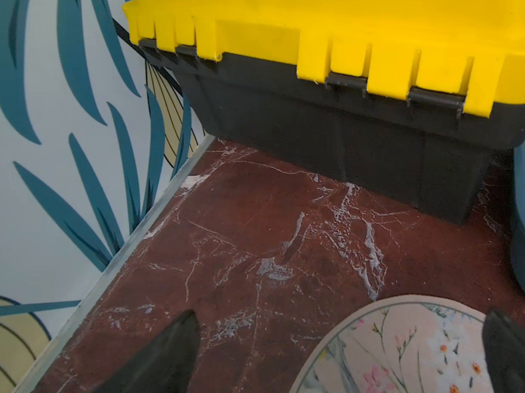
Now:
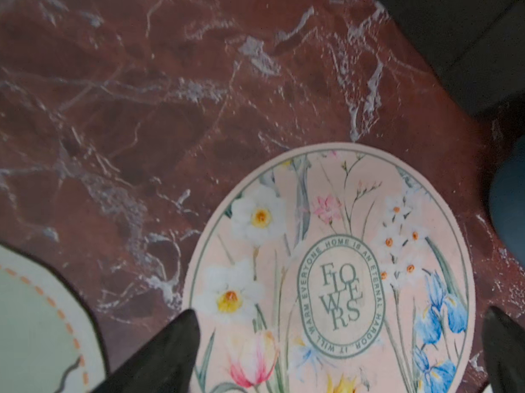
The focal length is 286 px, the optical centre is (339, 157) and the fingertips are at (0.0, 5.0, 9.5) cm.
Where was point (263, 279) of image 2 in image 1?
out of view
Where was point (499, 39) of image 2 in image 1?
[433, 164]
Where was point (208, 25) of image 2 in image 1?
[230, 266]
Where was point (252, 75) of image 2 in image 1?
[272, 288]
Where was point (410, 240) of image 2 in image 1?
[474, 376]
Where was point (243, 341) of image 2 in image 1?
out of view
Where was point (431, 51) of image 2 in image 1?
[400, 194]
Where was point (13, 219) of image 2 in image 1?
out of view
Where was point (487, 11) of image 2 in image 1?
[413, 153]
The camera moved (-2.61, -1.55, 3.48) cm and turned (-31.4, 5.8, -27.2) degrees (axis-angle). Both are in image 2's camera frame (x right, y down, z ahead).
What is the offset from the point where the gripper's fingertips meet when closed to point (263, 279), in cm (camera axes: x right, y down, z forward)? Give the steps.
Match in image 1: out of view, so can't triangulate
Depth by eye ≈ 16.8 cm
Right of the camera ≈ -4.5 cm
Down from the camera ≈ 6.7 cm
Offset = (right, down, depth) - fingertips = (-4.5, 6.7, 16.8) - (0.0, 5.0, 9.5) = (-4.5, 1.7, 7.3) cm
Would closing now pinch that exact spot? no
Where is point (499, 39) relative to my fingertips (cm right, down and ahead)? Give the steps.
Match in image 1: (433, 164)
Lens distortion: small
Corrected for the turn = (433, 164) rotated by (31.4, -5.8, 27.2) degrees = (435, 43)
Disparity in x = 435 - 499 = -64 px
Pixels from centre = 435 - 339 = 96 px
Depth = (focal length * move right - pixels from centre * move ahead) / disparity = (286 * (-2.61) - 96 * 3.48) / (-64) = (-746.46 - 334.08) / (-64) = -1080.54 / (-64) = 16.9 cm
Right of the camera ≈ 9.5 cm
Down from the camera ≈ -6.6 cm
Offset = (right, down, depth) - fingertips = (9.5, -6.6, 16.9) - (0.0, 5.0, 9.5) = (9.5, -11.6, 7.4) cm
Would closing now pinch that exact spot? no
